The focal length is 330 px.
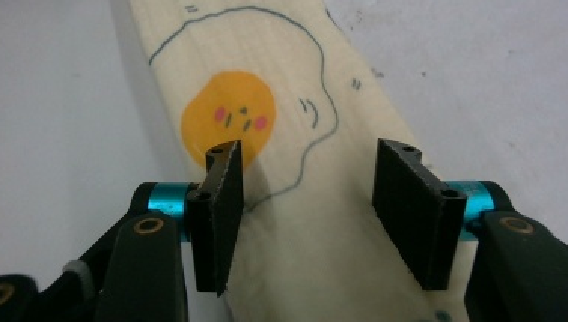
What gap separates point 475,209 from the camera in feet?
0.231

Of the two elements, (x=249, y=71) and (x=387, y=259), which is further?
(x=249, y=71)

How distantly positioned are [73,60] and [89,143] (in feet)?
0.159

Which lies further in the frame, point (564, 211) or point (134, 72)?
point (134, 72)

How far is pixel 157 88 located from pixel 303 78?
64 millimetres

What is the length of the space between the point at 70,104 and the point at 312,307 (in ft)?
0.430

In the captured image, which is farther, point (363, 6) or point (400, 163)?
point (363, 6)

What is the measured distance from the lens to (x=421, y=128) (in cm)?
12.3

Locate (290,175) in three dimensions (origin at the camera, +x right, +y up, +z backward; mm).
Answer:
(2, -4, -96)

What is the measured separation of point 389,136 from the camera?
0.115 m

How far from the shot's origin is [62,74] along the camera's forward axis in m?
0.147

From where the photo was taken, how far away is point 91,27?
0.157 meters

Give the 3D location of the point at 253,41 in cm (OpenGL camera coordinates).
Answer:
(-1.2, 4.8, -12.9)

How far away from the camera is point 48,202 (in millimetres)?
122

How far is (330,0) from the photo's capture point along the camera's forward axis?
153 millimetres

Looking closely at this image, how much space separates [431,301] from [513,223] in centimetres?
2.9

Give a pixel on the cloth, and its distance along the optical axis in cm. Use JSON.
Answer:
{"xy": [273, 48], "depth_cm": 12.6}

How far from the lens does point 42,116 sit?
0.138 m
